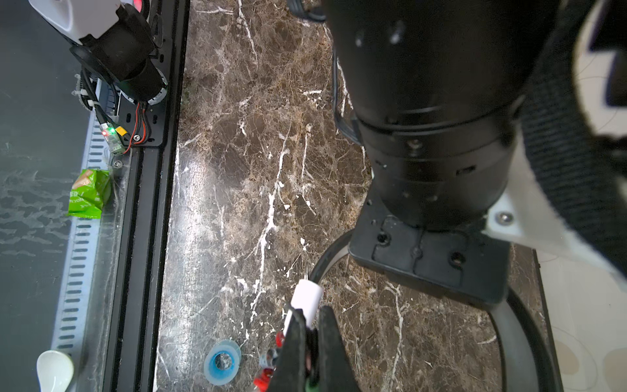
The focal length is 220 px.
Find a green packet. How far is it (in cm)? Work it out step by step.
Position in the image: (90, 193)
Edge pixels: (88, 217), (94, 169)
Size in pixels = √((94 - 88)² + (217 - 169)²) = 48 px
Real size ≈ 6.6 cm
Distance from the camera = focal length × real size / size in pixels = 220 × 6.6 / 48 = 30.2 cm
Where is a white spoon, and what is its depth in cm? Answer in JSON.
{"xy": [54, 370], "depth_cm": 27.9}
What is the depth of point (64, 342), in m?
0.305
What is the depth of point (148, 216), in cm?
35.3
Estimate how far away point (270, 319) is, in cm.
35.3
